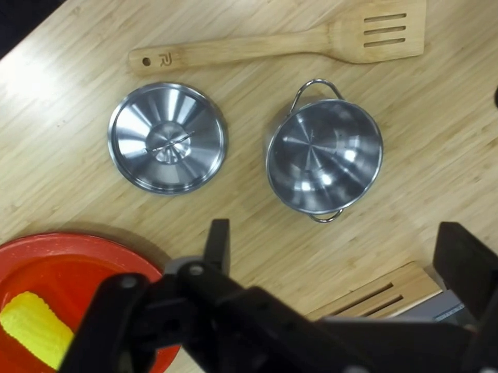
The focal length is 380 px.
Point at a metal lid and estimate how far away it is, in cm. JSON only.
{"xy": [135, 137], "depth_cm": 38.3}
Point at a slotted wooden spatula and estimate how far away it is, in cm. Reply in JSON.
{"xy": [254, 47], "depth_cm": 36.4}
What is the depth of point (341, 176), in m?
0.401
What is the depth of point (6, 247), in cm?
39.7
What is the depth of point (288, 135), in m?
0.378
